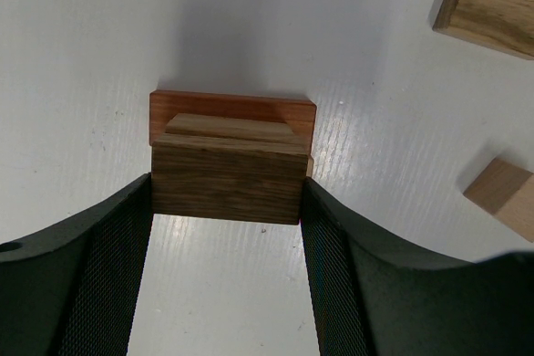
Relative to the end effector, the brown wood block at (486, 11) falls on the right.
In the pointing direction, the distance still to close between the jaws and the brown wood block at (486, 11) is 8 cm.
